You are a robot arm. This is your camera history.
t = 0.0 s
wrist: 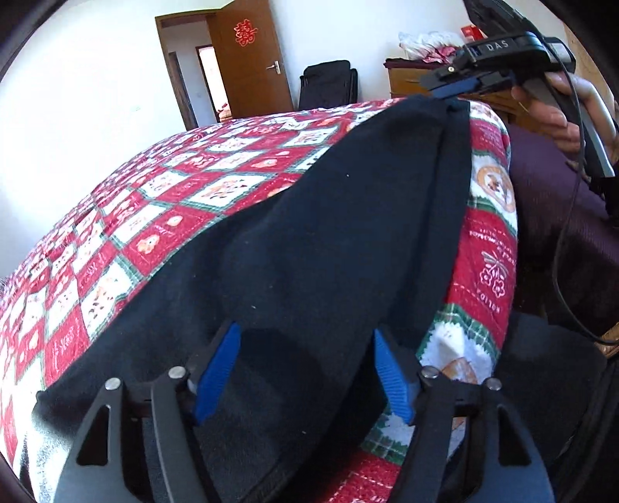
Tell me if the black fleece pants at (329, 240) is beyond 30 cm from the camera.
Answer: No.
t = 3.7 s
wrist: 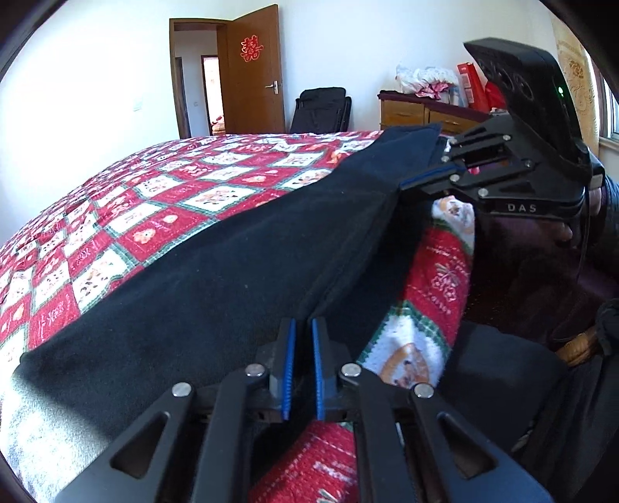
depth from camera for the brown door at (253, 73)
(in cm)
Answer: 195.0 cm.
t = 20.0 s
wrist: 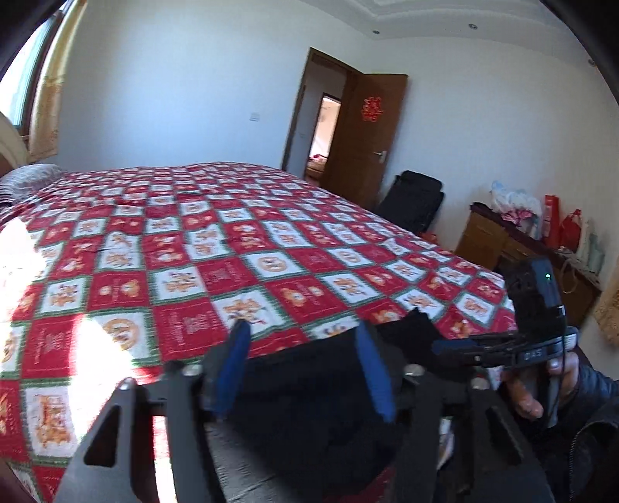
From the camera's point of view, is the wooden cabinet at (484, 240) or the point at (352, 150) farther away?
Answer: The point at (352, 150).
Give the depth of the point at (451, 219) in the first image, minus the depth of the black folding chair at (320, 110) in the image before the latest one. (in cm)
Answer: -173.8 cm.
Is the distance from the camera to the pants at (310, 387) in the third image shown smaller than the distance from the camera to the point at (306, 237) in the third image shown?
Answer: Yes.
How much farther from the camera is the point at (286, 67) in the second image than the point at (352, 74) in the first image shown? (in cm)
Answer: 32.3 cm.
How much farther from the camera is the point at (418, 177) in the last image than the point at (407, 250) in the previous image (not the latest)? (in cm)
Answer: 194.1 cm.
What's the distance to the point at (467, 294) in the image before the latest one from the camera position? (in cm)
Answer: 17.9 cm.
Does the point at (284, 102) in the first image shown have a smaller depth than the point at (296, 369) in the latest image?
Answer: No.
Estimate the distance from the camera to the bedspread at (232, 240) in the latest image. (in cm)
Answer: 48.0 cm.
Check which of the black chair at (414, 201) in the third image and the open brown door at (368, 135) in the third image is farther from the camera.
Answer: The open brown door.
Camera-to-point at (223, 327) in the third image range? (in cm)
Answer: 26.9 cm.
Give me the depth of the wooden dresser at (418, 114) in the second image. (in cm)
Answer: 113.3 cm.
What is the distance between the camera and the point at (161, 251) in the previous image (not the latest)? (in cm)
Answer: 20.6 cm.
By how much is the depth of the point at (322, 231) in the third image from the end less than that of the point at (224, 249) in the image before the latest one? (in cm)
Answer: 2.5 cm.
